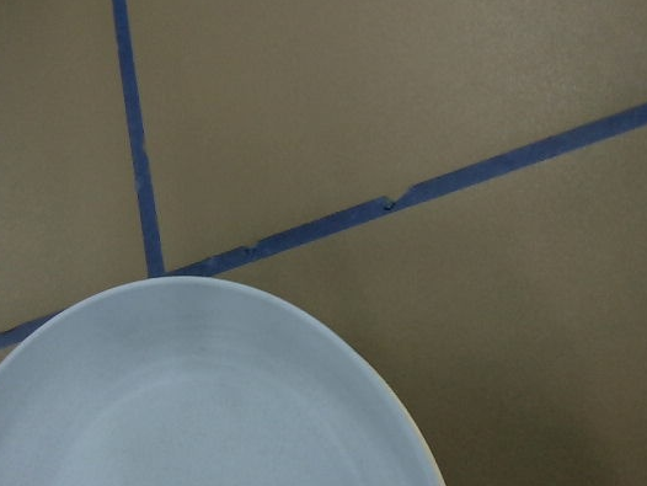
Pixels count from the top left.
The point at 186,31 vs the plate at pixel 191,436: is the first one farther from the camera? yes
Using depth, how far is the point at 91,199 from the plate at pixel 191,436? about 0.16 metres
I want the depth gap: how far behind the point at 629,319 is the point at 351,160? about 0.06 metres
Report the depth value at the point at 614,118. about 0.25 metres
Which is the more distant of the point at 91,199 and the point at 525,320? the point at 91,199
